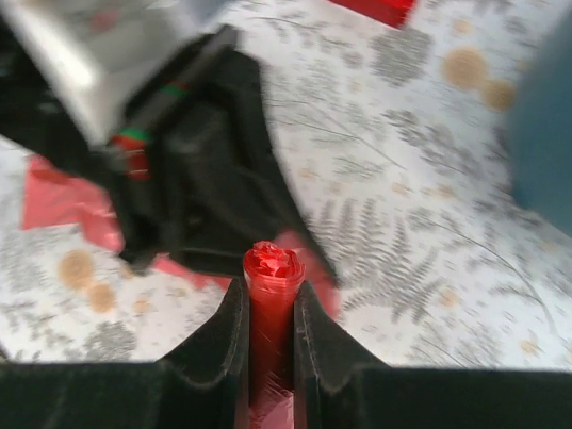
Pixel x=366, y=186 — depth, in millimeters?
395 mm
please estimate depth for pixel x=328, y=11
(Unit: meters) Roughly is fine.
0.42 m
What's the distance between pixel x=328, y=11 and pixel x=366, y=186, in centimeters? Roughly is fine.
18 cm
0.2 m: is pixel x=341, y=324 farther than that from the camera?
yes
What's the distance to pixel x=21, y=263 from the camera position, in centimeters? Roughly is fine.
43 cm
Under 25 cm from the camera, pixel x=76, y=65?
yes
